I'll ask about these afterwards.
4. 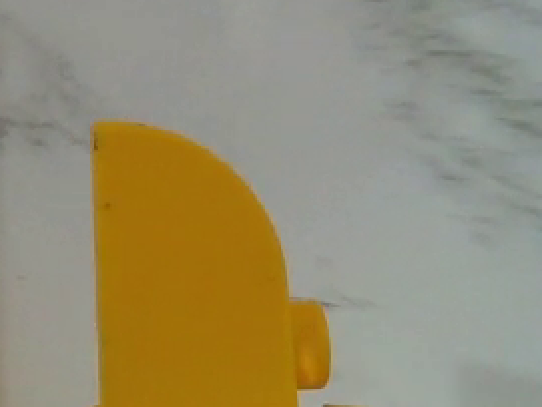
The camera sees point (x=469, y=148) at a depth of 198 millimeters.
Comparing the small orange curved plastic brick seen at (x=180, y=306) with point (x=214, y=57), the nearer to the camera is the small orange curved plastic brick seen at (x=180, y=306).
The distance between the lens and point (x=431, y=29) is 208 millimeters.
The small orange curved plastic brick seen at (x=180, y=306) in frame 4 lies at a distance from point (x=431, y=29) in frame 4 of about 152 millimeters.
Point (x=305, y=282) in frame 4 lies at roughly 196 millimeters from the camera.
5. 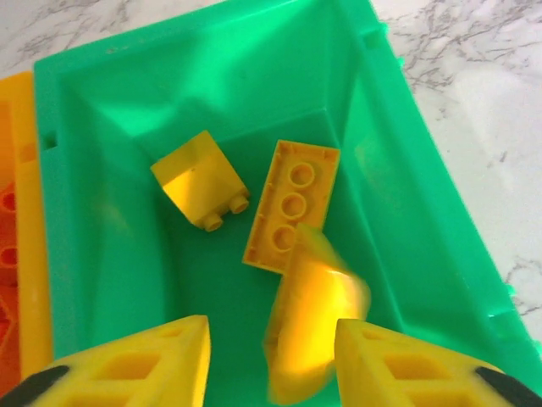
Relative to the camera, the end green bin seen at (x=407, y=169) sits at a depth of 98 millimeters.
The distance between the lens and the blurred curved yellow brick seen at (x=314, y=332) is 112 millimeters.
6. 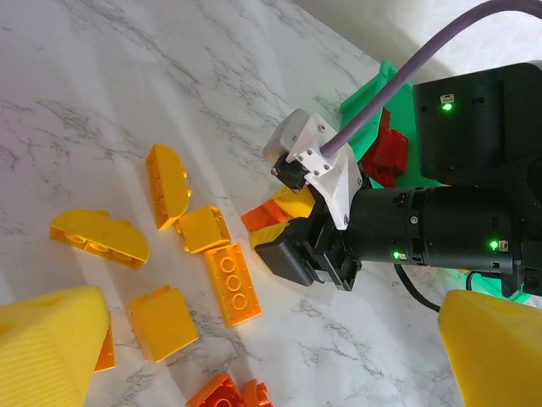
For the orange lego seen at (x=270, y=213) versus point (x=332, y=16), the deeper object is point (x=332, y=16).
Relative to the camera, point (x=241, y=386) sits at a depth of 264 millimeters.
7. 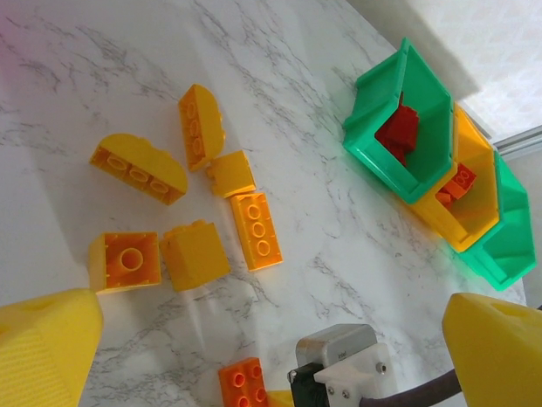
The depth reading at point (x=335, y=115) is 434 millimeters.
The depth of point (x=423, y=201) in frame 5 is 93 millimeters.
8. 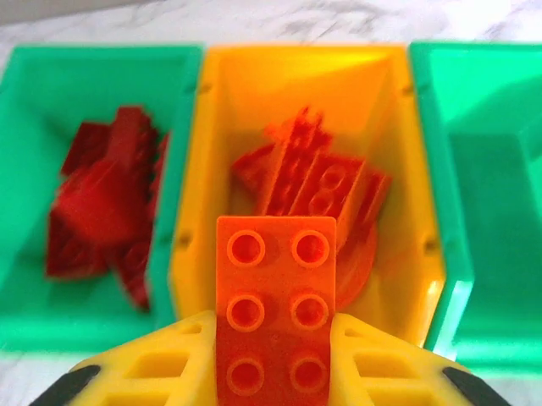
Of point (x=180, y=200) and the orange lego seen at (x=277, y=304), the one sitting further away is point (x=180, y=200).
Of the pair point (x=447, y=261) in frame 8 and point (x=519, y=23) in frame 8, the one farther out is point (x=519, y=23) in frame 8.
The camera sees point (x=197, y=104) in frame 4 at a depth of 215 millimeters.
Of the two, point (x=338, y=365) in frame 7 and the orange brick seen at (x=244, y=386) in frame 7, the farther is the orange brick seen at (x=244, y=386) in frame 7.
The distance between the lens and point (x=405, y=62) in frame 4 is 207 millimeters.
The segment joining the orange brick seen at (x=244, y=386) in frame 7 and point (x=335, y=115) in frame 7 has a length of 323 millimeters.
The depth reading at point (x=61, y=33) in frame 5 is 231 millimeters.
